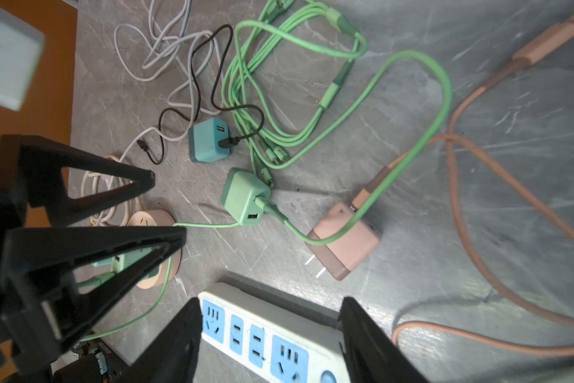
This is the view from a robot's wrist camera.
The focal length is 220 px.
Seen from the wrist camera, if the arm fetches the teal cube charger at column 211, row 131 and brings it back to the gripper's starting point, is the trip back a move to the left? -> no
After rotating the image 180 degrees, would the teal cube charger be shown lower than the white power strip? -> yes
